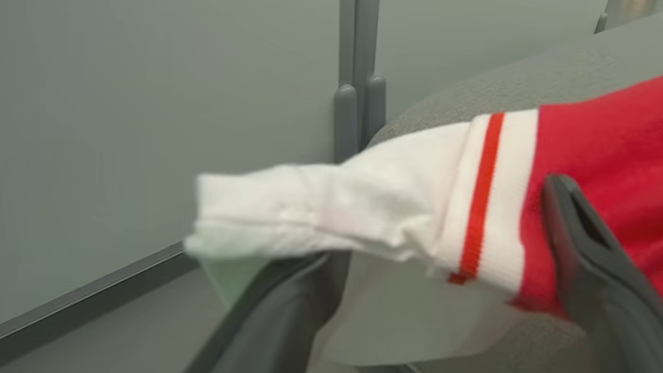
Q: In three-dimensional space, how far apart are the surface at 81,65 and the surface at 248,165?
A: around 24.4 cm
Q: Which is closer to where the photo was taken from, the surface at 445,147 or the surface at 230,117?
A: the surface at 445,147
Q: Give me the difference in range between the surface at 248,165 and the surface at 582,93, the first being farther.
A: around 24.6 cm
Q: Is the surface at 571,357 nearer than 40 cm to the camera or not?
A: yes
